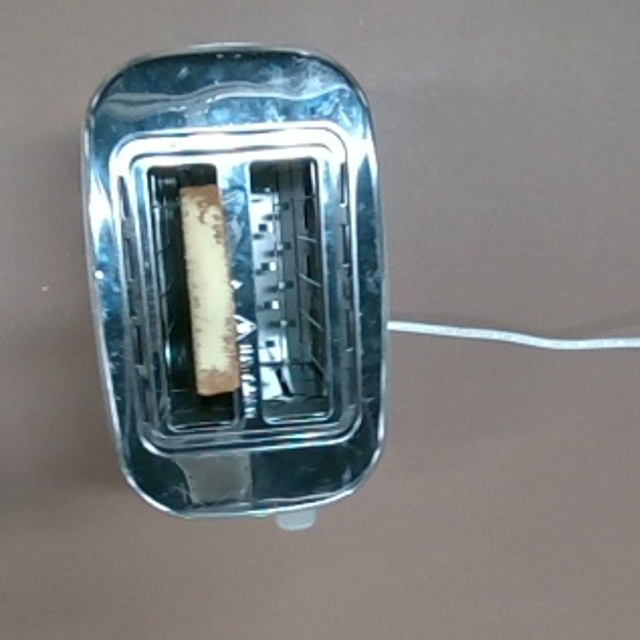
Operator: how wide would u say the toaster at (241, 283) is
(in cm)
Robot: About 15.3 centimeters.
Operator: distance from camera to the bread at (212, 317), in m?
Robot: About 0.413 meters.
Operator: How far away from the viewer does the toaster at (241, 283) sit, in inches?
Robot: About 16.3 inches.
